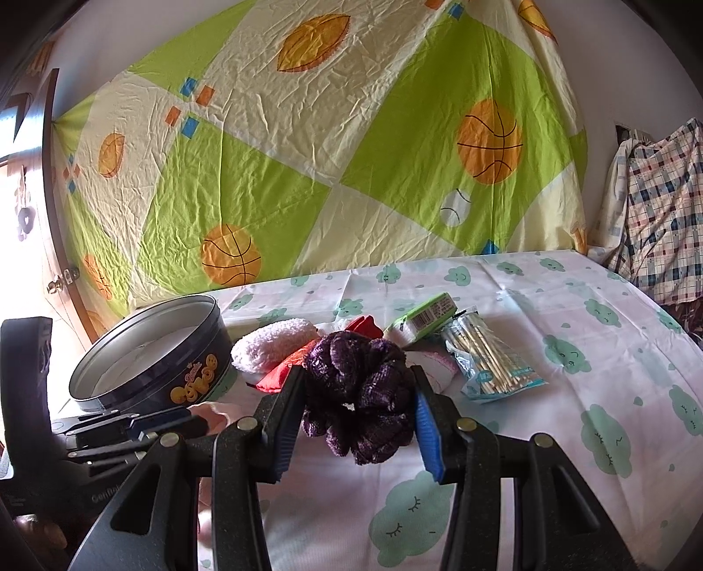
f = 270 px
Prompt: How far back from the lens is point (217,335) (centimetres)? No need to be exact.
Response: 30 centimetres

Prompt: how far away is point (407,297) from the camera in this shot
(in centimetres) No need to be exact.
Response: 39 centimetres

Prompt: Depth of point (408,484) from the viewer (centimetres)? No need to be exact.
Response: 14 centimetres

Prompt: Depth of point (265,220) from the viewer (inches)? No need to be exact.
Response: 19 inches

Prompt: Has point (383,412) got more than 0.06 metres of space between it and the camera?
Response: Yes

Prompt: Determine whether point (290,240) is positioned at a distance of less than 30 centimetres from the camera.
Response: No

